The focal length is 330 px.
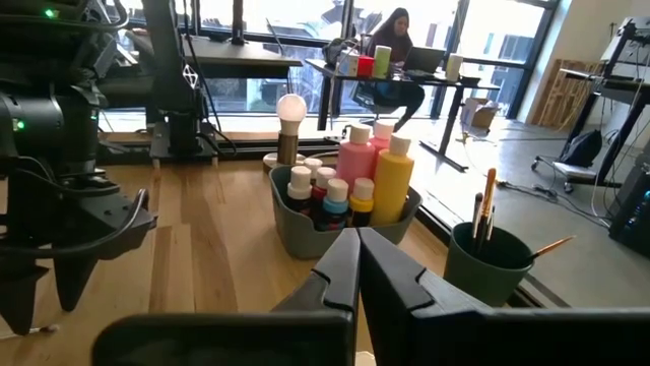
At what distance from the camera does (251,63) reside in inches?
42.56

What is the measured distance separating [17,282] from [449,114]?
10.784 ft

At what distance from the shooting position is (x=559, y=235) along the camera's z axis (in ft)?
7.50

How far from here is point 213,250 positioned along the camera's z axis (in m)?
0.43

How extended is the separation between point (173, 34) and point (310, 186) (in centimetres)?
32.7

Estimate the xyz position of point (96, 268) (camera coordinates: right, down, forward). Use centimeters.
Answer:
(-27.2, 10.0, 37.8)

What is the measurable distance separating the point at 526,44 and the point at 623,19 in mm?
1143

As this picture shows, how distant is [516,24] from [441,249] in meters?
4.96

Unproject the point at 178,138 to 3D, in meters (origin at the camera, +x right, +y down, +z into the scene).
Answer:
(-0.301, -0.086, 0.643)

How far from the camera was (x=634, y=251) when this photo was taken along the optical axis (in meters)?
2.23

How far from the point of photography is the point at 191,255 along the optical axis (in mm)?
419

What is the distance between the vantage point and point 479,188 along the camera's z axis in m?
2.81

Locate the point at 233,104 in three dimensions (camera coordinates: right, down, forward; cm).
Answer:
(-102.2, -81.4, 341.0)

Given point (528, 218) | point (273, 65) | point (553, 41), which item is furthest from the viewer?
point (553, 41)

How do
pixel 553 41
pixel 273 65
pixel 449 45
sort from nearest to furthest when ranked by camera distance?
pixel 273 65, pixel 449 45, pixel 553 41

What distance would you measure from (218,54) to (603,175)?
10.915ft

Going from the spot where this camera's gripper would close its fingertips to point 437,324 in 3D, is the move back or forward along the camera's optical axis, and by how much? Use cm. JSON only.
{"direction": "back", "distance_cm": 6.1}

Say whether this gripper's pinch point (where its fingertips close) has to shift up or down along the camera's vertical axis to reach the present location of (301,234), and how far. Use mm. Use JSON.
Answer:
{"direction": "down", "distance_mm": 46}

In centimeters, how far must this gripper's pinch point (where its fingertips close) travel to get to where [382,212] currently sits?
35.4

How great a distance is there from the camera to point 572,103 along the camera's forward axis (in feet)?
15.17

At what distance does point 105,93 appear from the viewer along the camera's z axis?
83.5 cm

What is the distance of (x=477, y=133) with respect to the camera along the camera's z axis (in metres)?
4.21

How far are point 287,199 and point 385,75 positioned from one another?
2.14 m

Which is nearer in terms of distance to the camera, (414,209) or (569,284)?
(414,209)

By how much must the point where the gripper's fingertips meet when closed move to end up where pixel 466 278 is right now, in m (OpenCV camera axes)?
(0.123, 0.076, 0.215)

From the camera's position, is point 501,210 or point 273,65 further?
point 501,210

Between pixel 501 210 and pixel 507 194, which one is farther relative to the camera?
pixel 507 194
